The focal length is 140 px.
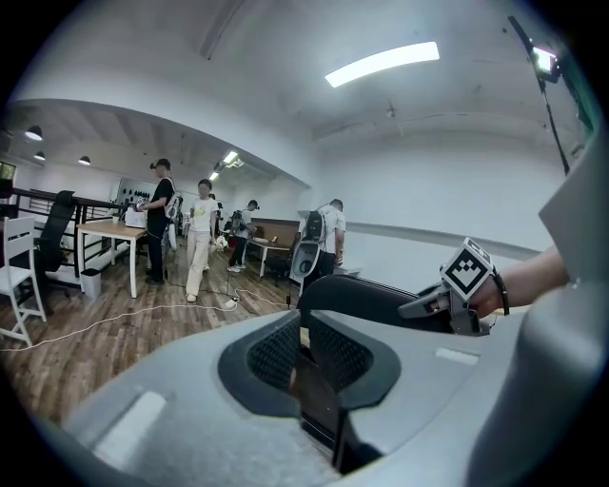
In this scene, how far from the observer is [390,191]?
212.4 cm

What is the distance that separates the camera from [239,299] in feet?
6.465

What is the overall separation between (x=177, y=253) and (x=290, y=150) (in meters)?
4.064

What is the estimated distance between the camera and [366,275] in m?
2.363

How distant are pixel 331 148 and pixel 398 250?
261.7 centimetres

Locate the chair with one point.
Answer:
(17, 276)

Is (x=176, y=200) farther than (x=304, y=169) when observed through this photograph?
No

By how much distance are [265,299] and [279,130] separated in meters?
3.002

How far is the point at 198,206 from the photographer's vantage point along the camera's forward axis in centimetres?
165.3

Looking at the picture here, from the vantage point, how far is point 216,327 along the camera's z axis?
1.219 metres

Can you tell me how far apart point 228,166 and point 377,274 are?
5.186m

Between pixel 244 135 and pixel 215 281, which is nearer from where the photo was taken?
pixel 244 135

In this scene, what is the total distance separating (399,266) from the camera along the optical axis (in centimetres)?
203.2

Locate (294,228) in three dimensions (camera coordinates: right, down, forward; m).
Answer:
(-0.270, -0.358, 3.766)

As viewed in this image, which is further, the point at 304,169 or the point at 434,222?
the point at 304,169

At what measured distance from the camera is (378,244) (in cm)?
228.6

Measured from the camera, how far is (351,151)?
2606 mm

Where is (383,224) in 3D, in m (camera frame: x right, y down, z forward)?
(1.304, -0.304, 2.201)
